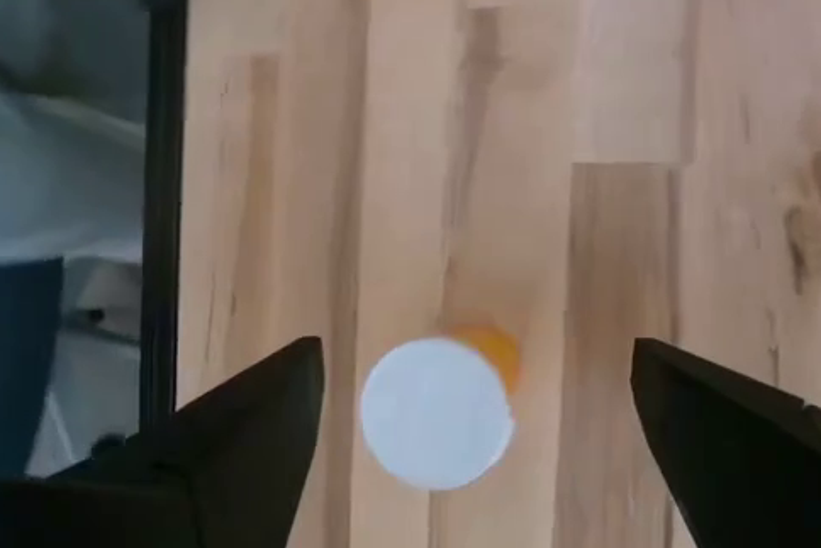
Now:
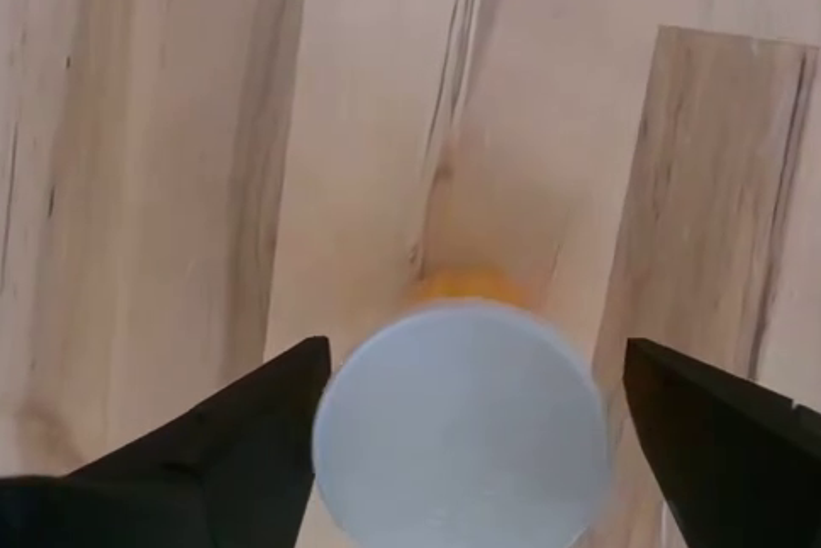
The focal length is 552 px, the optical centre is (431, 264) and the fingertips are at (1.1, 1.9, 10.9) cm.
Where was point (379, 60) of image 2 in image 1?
[406, 206]
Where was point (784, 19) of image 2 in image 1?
[651, 150]
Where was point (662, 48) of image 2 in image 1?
[576, 177]
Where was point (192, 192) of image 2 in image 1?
[308, 289]
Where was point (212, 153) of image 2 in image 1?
[318, 265]
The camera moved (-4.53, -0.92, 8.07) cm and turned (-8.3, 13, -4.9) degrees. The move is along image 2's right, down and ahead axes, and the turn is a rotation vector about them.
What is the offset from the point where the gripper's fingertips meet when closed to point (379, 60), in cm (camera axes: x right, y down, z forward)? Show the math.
Match in image 1: (406, 206)
Lens distortion: small
Corrected for the turn = (406, 206) rotated by (8.3, -13, 4.9) degrees = (283, 112)
Disparity in x = 283 − 379 = -96 px
Pixels from centre = 283 − 431 = -148 px
Depth = (focal length × move right − pixels from centre × move ahead) ÷ disparity = (552 × (-4.53) − (-148) × 8.07) ÷ (-96) = (-2500.56 − (-1194.36)) ÷ (-96) = -1306.2 ÷ (-96) = 13.6 cm
Right of the camera = (x − centre x) × depth ÷ focal length = (379 − 431) × 13.6 ÷ 552 = -1.3 cm
Down from the camera = (y − centre y) × depth ÷ focal length = (60 − 264) × 13.6 ÷ 552 = -5.0 cm
From the fingertips = (right, down, depth) − fingertips = (-1.3, -5.0, 13.6) − (1.1, 1.9, 10.9) = (-2.4, -6.9, 2.7) cm
If I closed now, would that point be between the fingertips? no
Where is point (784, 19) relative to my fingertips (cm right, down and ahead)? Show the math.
Match in image 1: (651, 150)
Lens distortion: small
Corrected for the turn = (651, 150) rotated by (8.3, -13, 4.9) degrees = (533, 87)
Disparity in x = 533 − 784 = -251 px
Pixels from centre = 533 − 431 = 102 px
Depth = (focal length × move right − pixels from centre × move ahead) ÷ disparity = (552 × (-4.53) − 102 × 8.07) ÷ (-251) = (-2500.56 − 823.14) ÷ (-251) = -3323.7 ÷ (-251) = 13.2 cm
Right of the camera ≈ 8.6 cm
Down from the camera ≈ -5.9 cm
From the fingertips = (right, down, depth) − fingertips = (8.6, -5.9, 13.2) − (1.1, 1.9, 10.9) = (7.5, -7.8, 2.3) cm
If I closed now, would that point be between the fingertips? no
